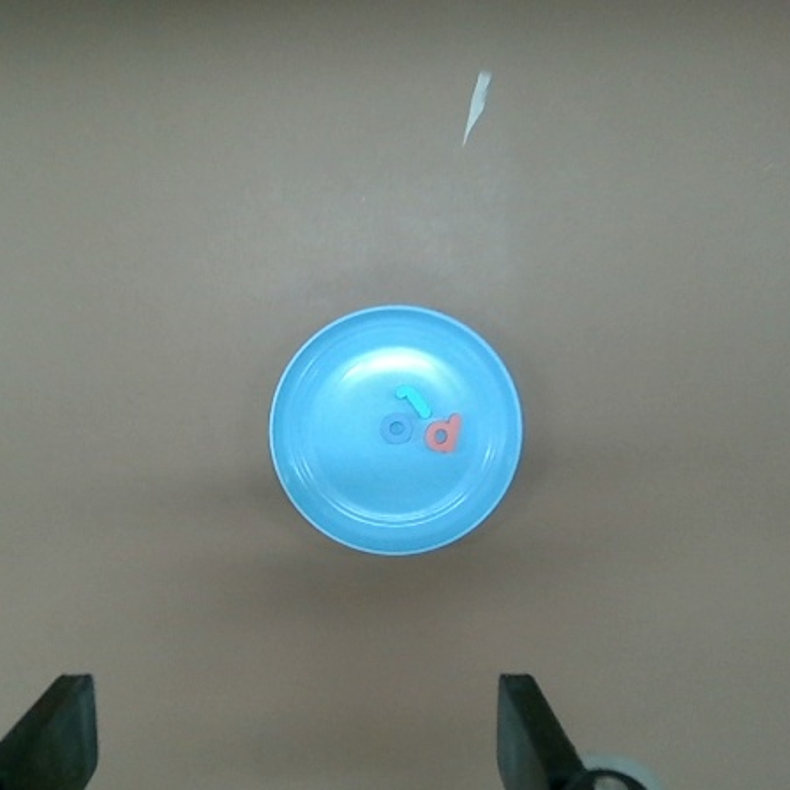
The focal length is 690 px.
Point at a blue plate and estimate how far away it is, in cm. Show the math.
Position in the image: (397, 424)
Endpoints: (270, 431), (522, 431)
Apparent size = 522 - 270 = 252 px
Actual size ≈ 19.7 cm
Distance from the camera = focal length * actual size / apparent size = 690 * 19.7 / 252 = 53.9 cm
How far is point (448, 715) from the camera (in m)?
0.583
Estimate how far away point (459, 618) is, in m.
0.572
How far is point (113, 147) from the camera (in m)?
0.543
